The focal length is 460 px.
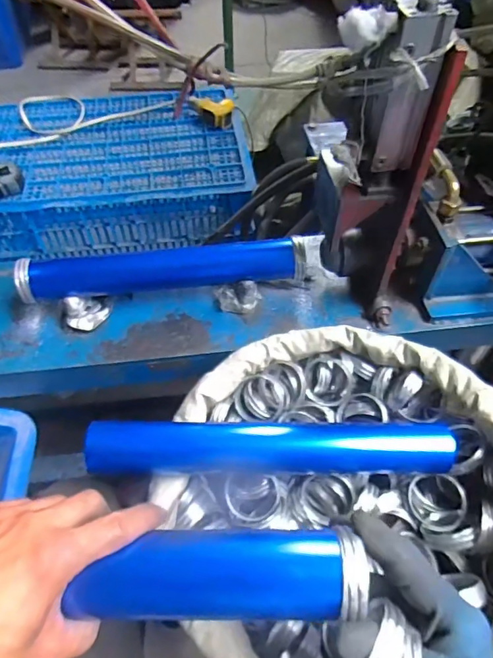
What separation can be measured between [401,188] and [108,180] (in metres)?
0.717

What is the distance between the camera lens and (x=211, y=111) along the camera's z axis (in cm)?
108.3

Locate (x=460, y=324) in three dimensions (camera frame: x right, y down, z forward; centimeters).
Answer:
(28.3, -0.7, 60.7)

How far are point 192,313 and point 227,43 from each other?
158.2cm

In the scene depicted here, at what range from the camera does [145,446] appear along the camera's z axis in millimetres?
484

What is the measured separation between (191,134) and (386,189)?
2.400 feet

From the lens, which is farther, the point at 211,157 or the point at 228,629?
the point at 211,157

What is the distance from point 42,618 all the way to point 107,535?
50mm

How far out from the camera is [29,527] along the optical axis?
260 millimetres

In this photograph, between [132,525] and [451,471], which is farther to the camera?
[451,471]

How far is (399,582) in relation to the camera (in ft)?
0.921

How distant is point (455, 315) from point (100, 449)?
18.71 inches

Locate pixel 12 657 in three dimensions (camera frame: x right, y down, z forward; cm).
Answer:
(-12.0, 16.8, 23.4)

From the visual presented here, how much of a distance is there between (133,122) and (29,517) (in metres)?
1.079

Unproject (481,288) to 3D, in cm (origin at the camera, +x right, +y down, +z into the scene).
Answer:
(31.4, -5.4, 61.3)

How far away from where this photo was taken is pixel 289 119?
1.261 metres

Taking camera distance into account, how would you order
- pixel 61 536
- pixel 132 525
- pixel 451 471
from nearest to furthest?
pixel 61 536, pixel 132 525, pixel 451 471

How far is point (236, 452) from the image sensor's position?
20.89 inches

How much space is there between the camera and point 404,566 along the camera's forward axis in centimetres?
28.1

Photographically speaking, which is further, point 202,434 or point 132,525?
point 202,434

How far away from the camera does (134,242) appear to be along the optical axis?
106.2 cm

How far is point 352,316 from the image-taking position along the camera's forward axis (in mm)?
619

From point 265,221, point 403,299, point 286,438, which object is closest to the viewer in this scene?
point 286,438
